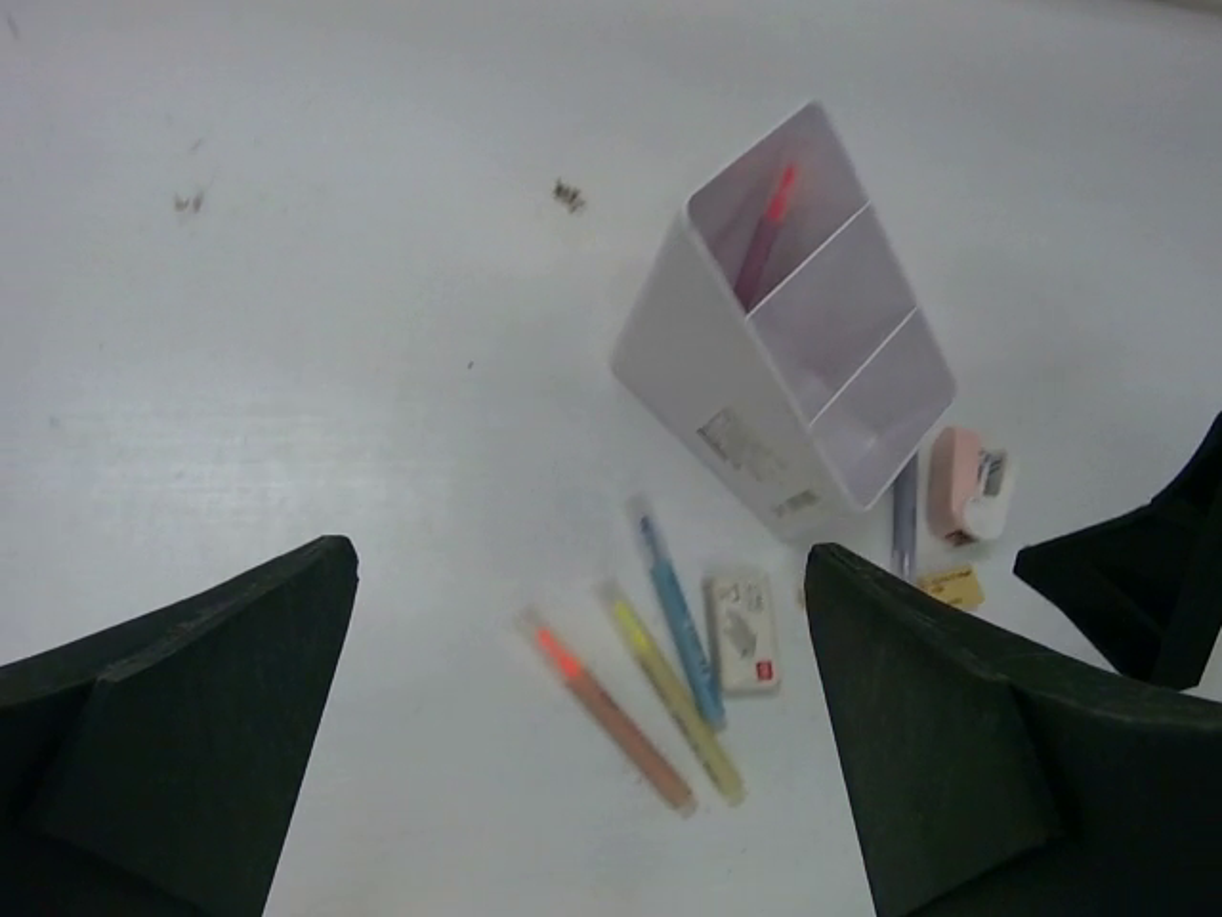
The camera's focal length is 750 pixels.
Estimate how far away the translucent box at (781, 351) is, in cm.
35.8
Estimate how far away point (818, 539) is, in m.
0.40
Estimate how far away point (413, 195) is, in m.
0.41
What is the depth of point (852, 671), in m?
0.12
